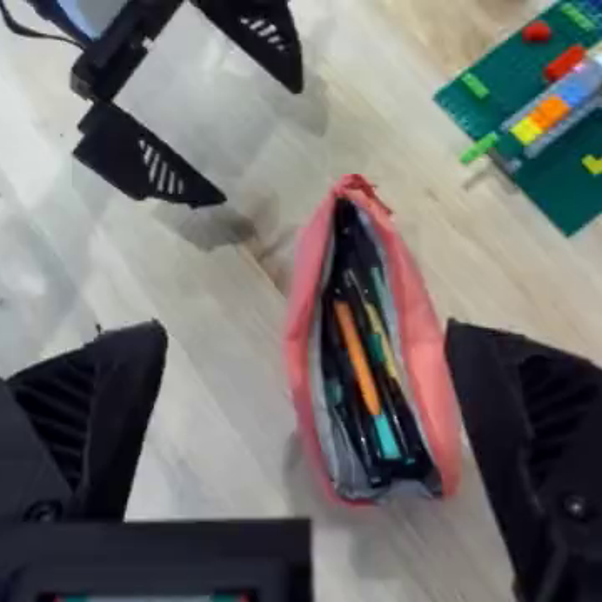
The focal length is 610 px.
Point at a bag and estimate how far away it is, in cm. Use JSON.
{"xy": [363, 333], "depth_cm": 43.8}
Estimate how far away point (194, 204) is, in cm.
41.9
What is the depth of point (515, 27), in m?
0.514
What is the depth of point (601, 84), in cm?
42.3
